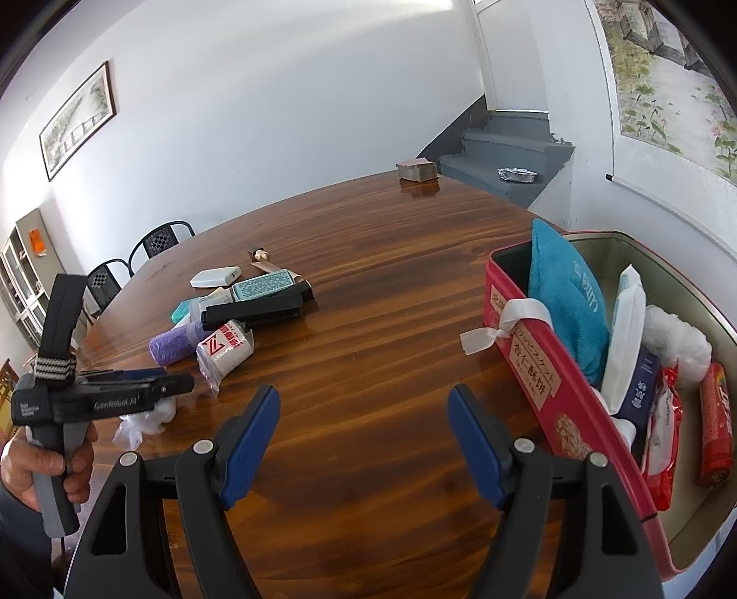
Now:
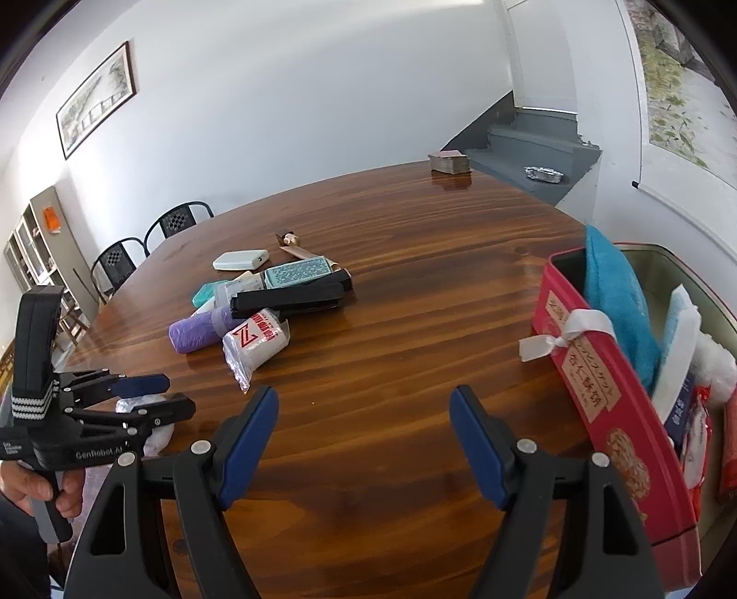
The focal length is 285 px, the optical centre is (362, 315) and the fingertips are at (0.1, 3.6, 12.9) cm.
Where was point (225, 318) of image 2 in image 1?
[198, 330]
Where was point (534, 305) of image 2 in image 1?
[483, 300]
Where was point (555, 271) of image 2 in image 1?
[494, 265]
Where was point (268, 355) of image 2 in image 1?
[236, 362]
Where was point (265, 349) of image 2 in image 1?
[231, 356]
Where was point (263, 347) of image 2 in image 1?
[230, 354]
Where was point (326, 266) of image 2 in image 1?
[289, 278]
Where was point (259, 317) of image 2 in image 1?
[225, 327]
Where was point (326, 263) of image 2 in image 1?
[288, 275]
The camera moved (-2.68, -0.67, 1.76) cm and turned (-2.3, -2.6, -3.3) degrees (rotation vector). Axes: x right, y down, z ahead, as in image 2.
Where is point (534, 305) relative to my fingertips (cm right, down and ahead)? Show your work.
Match in image 1: (483, 300)
Lens distortion: too large to triangulate
Depth ≈ 22.1 cm
Right of the camera ≈ 15.4 cm
Down from the camera ≈ -0.9 cm
From the fingertips = (right, down, depth) - fingertips = (15.4, -0.9, 22.1) - (0.1, 3.6, 12.9) = (15.3, -4.5, 9.2) cm
Between the fingers? no
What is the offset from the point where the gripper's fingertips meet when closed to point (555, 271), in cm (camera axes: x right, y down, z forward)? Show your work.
Match in image 1: (494, 265)
Lens distortion: too large to triangulate
Depth ≈ 15.6 cm
Right of the camera ≈ 12.8 cm
Down from the camera ≈ -2.9 cm
From the fingertips = (right, down, depth) - fingertips = (12.8, -2.9, 15.6) - (0.1, 3.6, 12.9) = (12.7, -6.5, 2.7) cm
Between the fingers? no
